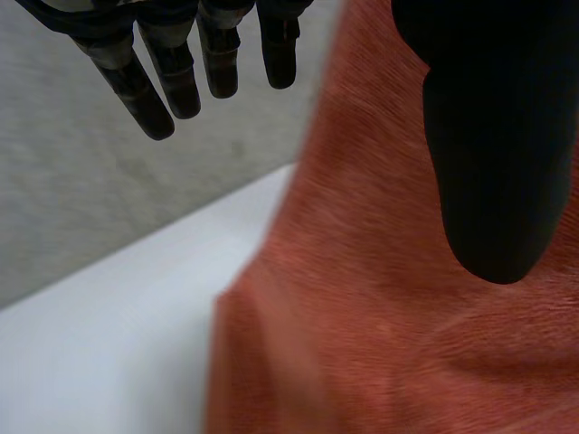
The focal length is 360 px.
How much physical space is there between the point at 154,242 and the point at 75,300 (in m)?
0.136

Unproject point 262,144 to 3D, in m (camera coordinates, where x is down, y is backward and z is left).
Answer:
(-0.148, -0.693, 0.054)

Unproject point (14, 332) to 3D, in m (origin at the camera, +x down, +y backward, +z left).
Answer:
(0.129, -0.405, 0.318)

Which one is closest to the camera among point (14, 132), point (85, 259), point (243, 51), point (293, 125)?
point (14, 132)

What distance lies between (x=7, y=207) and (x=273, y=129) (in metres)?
0.446

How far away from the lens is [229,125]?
2.104 feet

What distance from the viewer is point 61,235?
50.4 centimetres

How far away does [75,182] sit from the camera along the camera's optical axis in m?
0.505

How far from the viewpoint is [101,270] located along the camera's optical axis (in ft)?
1.637

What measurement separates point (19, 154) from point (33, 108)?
2.45 inches

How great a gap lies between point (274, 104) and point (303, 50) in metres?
0.131

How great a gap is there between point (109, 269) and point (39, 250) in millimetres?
99

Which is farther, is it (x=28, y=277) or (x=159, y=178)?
(x=159, y=178)

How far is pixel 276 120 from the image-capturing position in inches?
27.62

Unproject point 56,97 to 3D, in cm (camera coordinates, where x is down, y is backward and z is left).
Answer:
(-16.6, -47.4, 31.5)

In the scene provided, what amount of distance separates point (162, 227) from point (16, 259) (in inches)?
7.88

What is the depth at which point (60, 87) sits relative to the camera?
1.554ft

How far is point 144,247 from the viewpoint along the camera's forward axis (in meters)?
0.536

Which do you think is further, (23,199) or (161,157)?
(161,157)

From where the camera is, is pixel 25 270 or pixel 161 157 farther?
pixel 161 157

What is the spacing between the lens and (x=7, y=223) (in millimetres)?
463

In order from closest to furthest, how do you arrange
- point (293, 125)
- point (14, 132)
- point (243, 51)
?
1. point (14, 132)
2. point (243, 51)
3. point (293, 125)

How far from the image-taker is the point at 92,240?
53.2 cm
